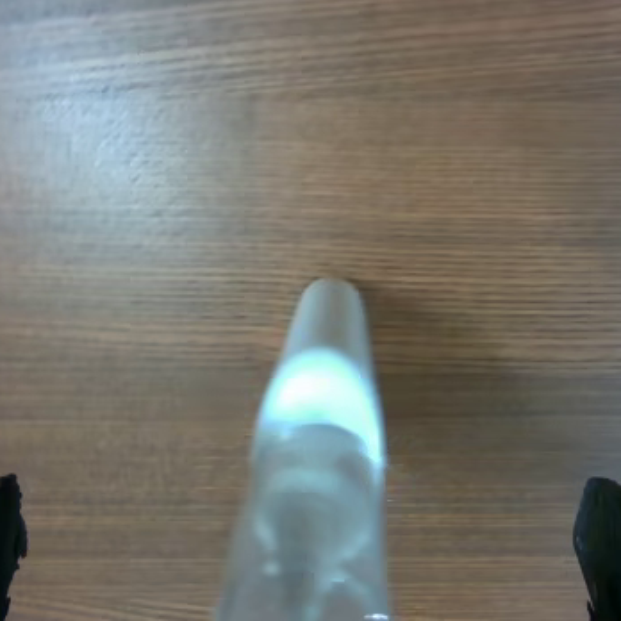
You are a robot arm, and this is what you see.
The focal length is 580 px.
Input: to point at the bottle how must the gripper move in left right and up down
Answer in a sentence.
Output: For a straight-on approach to the bottle, shift the end effector 0.002 m to the right and 0.011 m down.
